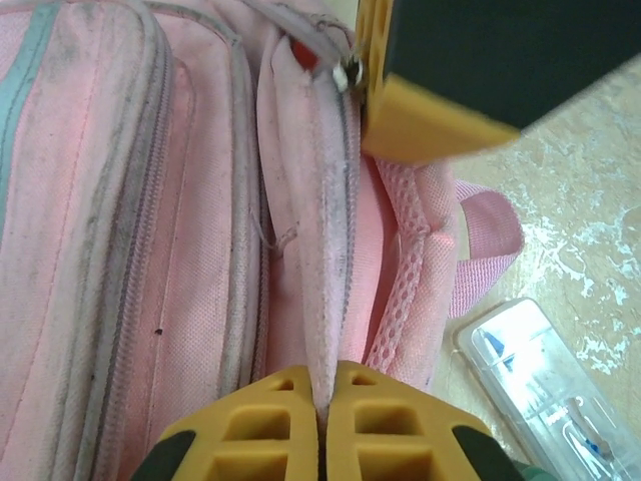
Of pixel [209, 203] and pixel [567, 231], nearest the camera position is pixel [209, 203].
Measured from the camera, pixel [142, 294] is 10.5 cm away.
Measured from the camera, pixel [487, 32] is 6.3 cm away.
In camera coordinates, pixel [531, 107] has a depth of 7.1 cm.
The camera is separated from pixel [262, 220] by 11.3 cm.
